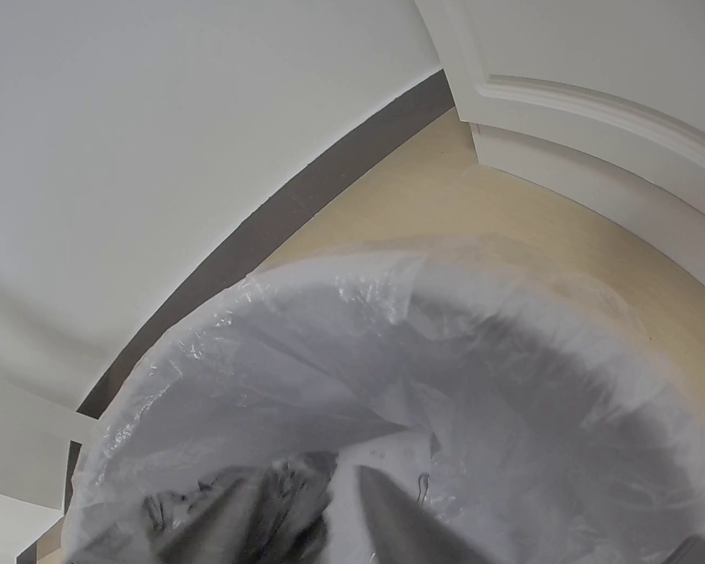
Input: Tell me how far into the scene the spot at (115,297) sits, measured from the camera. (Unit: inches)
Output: 17
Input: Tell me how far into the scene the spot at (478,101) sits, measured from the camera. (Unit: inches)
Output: 13
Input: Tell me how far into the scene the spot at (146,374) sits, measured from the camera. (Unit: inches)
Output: 4
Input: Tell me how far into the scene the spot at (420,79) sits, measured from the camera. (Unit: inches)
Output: 21
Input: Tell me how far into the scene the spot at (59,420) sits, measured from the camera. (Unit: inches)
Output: 5
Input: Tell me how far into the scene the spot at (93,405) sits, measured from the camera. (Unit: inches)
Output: 19
